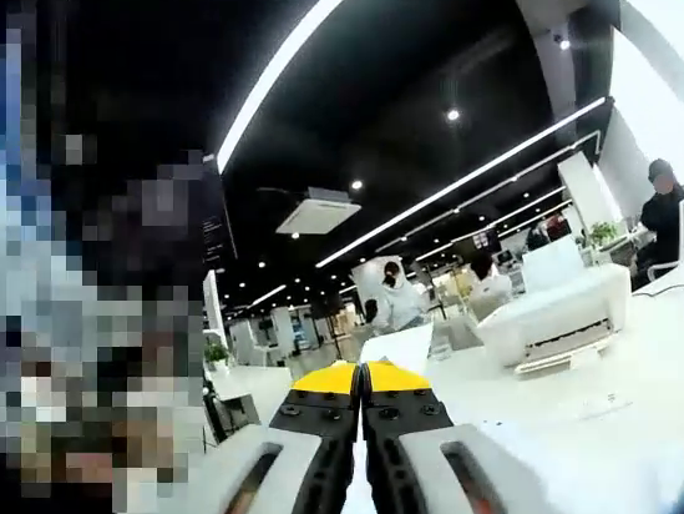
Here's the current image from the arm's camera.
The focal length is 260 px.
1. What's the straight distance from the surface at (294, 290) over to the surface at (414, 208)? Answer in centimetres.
About 265 centimetres
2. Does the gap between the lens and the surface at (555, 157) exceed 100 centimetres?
Yes
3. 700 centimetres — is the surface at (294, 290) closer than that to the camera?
Yes
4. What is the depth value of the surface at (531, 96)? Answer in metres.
About 2.23 metres
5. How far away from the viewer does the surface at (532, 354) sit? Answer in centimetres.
About 50 centimetres
